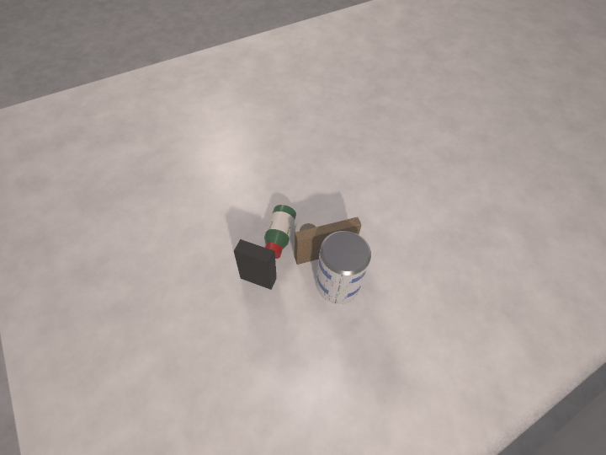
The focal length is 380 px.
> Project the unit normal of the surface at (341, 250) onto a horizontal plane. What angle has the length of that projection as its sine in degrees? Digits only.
0
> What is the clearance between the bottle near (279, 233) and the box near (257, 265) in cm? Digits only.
2.8
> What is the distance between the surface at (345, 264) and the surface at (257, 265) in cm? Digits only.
13.5
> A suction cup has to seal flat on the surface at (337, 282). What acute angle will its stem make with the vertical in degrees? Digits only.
90
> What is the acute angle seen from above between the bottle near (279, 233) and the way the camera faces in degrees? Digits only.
10
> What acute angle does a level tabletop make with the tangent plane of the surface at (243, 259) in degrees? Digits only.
90
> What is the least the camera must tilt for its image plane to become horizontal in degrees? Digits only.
34
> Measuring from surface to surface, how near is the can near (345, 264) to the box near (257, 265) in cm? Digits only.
6.6
